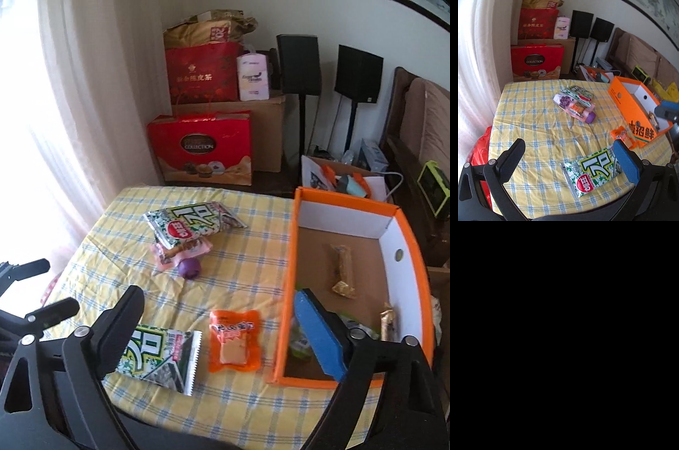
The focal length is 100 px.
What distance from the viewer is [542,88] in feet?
1.08

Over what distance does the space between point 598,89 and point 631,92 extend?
0.582ft

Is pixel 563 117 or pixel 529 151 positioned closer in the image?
pixel 529 151

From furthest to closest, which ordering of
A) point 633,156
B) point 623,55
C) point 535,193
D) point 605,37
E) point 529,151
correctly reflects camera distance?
point 623,55 → point 605,37 → point 529,151 → point 535,193 → point 633,156

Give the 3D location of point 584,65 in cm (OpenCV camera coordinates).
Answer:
(15.4, -44.1, 95.8)

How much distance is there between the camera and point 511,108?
26.0 cm

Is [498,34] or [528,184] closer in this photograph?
[528,184]

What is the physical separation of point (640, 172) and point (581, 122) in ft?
0.72

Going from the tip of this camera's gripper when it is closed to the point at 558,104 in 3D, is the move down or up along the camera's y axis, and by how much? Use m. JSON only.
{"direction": "up", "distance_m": 0.049}

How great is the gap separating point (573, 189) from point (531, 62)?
1.951ft

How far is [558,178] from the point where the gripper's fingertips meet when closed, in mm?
107

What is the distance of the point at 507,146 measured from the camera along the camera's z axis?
19.2 centimetres

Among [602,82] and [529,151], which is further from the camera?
[602,82]

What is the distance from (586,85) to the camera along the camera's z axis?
0.39 meters

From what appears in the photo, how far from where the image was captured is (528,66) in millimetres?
532

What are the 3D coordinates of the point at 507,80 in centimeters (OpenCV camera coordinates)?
(-27.1, -13.2, 39.9)

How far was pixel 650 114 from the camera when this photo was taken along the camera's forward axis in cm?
33.3

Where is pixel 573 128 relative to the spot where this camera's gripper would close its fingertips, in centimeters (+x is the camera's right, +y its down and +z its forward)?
(1.2, 1.0, 12.3)

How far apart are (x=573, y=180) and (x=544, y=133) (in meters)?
0.12

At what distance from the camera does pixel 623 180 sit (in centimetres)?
17.5

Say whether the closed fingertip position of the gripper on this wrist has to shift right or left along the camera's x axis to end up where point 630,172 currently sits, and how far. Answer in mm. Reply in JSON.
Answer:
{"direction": "right", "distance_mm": 50}

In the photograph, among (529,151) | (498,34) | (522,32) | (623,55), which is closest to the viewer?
(529,151)

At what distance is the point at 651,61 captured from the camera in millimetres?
818

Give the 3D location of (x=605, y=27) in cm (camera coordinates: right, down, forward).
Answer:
(31.0, -69.3, 64.0)

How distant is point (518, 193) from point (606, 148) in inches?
8.11

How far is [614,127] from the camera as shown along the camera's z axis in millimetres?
275

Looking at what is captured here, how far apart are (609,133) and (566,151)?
126 mm
